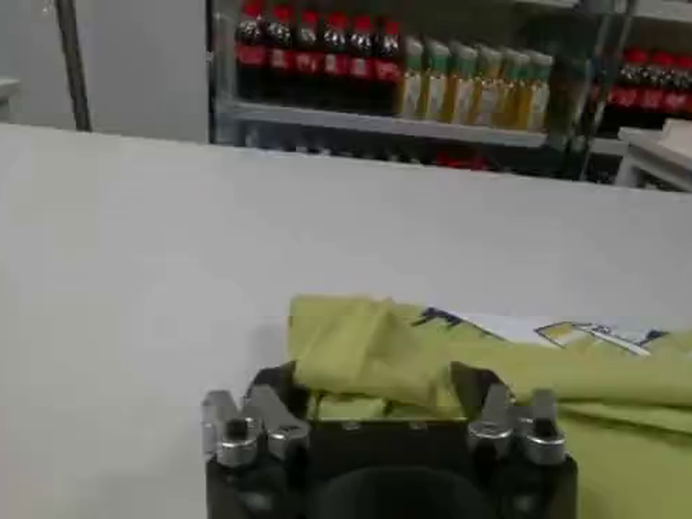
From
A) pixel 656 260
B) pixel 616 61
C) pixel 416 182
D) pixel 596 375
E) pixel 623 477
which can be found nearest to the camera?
pixel 623 477

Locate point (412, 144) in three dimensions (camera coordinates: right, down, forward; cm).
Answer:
(21.4, -37.2, 151.1)

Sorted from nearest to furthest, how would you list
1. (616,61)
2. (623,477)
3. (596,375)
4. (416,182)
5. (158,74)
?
1. (623,477)
2. (596,375)
3. (416,182)
4. (616,61)
5. (158,74)

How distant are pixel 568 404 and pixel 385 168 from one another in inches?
15.44

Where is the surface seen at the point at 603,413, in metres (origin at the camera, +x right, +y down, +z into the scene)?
(0.129, 0.077, 0.229)

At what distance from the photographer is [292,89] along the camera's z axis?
4.151 ft

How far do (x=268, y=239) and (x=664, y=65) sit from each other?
1423mm

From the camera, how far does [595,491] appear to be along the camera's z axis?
193 millimetres

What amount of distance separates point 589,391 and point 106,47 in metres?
1.970

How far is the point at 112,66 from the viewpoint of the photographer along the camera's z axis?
173.3 cm

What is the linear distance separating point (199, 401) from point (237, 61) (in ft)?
3.977

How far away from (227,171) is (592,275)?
1.239 ft

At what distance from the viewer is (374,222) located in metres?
0.432

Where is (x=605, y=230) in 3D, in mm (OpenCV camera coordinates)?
(268, -30, 478)

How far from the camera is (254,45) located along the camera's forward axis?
121.0 centimetres

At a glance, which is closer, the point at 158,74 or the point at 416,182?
the point at 416,182

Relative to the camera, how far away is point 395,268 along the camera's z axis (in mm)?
359

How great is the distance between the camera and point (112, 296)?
28.4 centimetres

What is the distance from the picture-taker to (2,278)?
0.288 m

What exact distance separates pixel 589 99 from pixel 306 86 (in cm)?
74.1

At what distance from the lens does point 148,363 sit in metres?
0.235

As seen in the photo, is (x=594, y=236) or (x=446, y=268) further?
(x=594, y=236)

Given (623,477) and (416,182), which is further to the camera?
(416,182)
